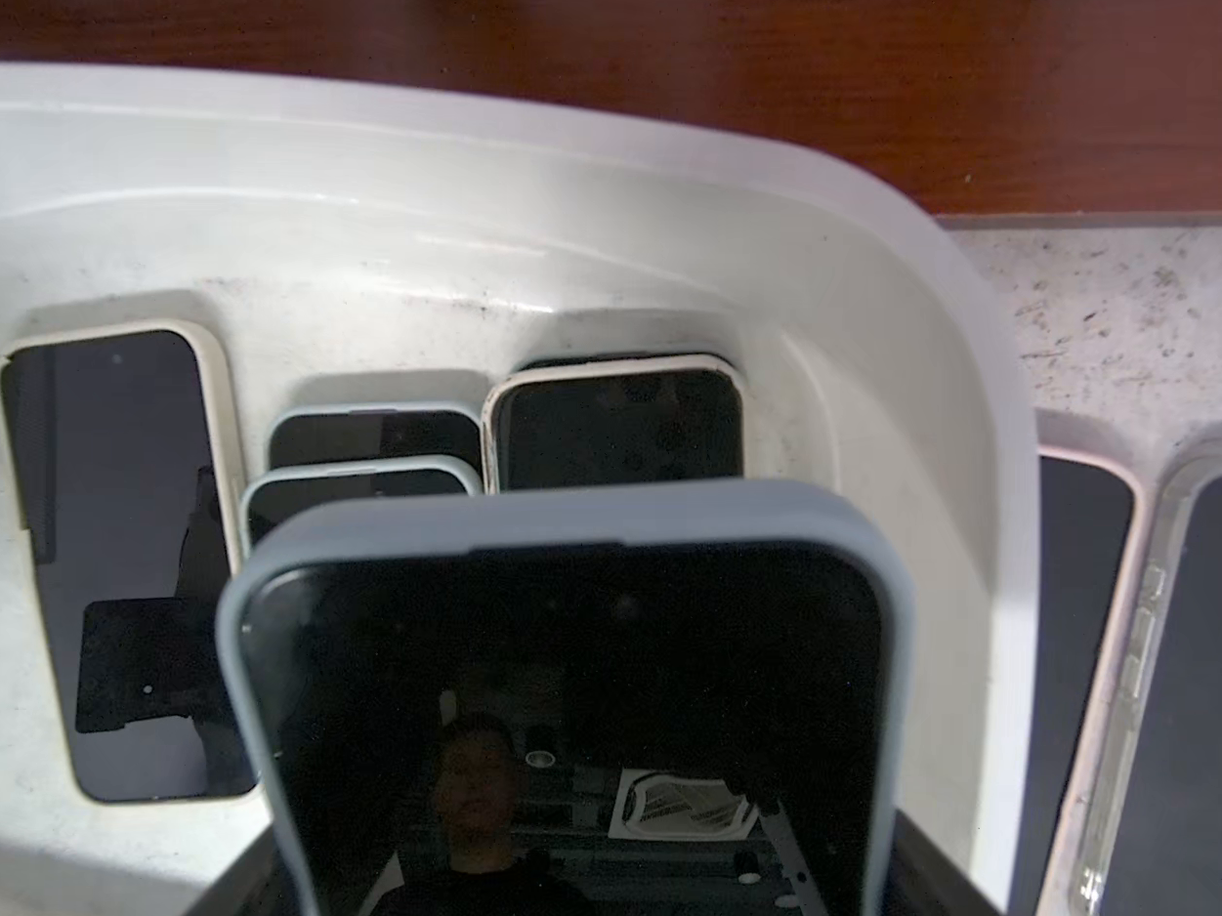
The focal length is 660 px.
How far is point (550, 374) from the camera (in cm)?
19.4
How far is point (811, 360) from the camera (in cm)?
18.5
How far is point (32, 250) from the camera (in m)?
0.21
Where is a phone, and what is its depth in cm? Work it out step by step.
Location: (114, 399)
Edge pixels: (104, 328), (180, 796)
Size in pixels = sqrt((180 - 104)^2 + (796 - 328)^2) = 474 px
Actual size: about 15.0 cm
Distance = focal length * actual size / size in pixels = 660 * 15.0 / 474 = 20.9 cm
